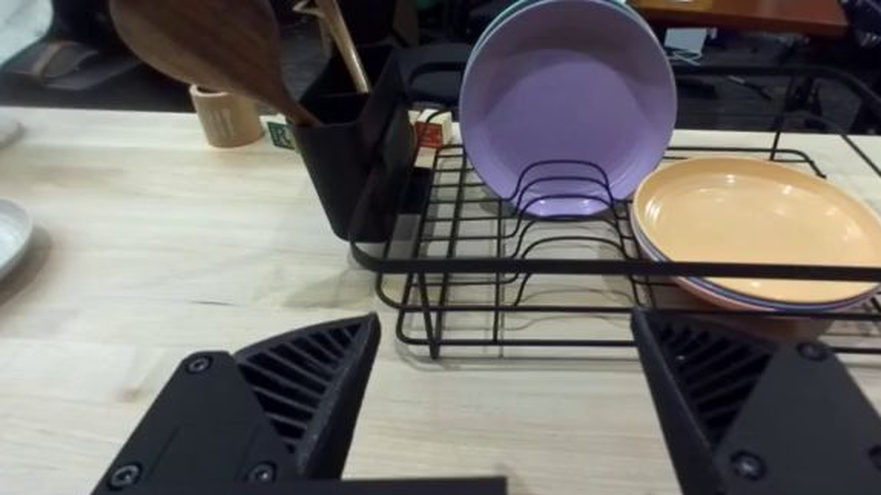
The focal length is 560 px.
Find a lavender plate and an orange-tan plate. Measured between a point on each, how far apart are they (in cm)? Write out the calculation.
Lavender plate: at (568, 94), depth: about 46.7 cm
Orange-tan plate: at (745, 212), depth: about 44.7 cm
Gap in the image plane: about 17.1 cm
Depth gap = 46.7 - 44.7 = 2.0 cm
Distance = sqrt(gap in the image plane^2 + depth gap^2) = sqrt(17.1^2 + 2.0^2) = 17.2 cm
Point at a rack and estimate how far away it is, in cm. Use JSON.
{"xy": [476, 265], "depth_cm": 30.4}
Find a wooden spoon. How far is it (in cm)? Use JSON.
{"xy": [206, 40], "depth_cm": 28.2}
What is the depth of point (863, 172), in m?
0.563
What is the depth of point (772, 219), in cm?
44.0
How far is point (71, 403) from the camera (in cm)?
34.8
